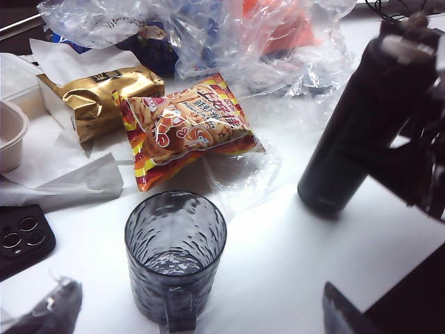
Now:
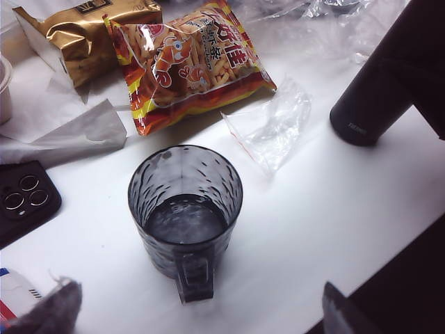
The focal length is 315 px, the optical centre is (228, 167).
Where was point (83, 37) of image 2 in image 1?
[94, 102]
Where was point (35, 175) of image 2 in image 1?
[34, 218]
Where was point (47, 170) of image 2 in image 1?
[46, 214]
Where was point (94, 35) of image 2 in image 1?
[105, 101]
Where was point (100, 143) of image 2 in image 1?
[98, 192]
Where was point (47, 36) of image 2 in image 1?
[63, 98]
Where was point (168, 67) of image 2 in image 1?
[167, 129]
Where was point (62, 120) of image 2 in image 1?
[65, 170]
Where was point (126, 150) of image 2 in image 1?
[122, 199]
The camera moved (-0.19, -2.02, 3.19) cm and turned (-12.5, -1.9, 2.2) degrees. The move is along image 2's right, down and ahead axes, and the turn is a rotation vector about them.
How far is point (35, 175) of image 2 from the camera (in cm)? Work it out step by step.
Same point in image 1: (34, 218)
Lens distortion: small
Corrected for the turn = (34, 218) rotated by (12.5, 1.9, -2.2) degrees = (51, 155)
Shift in y = 155 - 175 = -20 px
Pixels from centre = 155 - 167 = -12 px
Depth = (focal length · move down - pixels from centre · move ahead) / shift = (315 · (-2.02) - (-12) · 3.19) / (-20) = (-636.3 - (-38.28)) / (-20) = -598.02 / (-20) = 29.9 cm
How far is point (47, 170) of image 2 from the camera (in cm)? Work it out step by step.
Same point in image 1: (46, 214)
Lens distortion: small
Corrected for the turn = (46, 214) rotated by (12.5, 1.9, -2.2) degrees = (62, 151)
Shift in y = 151 - 170 = -19 px
Pixels from centre = 151 - 167 = -16 px
Depth = (focal length · move down - pixels from centre · move ahead) / shift = (315 · (-2.02) - (-16) · 3.19) / (-19) = (-636.3 - (-51.04)) / (-19) = -585.26 / (-19) = 30.8 cm
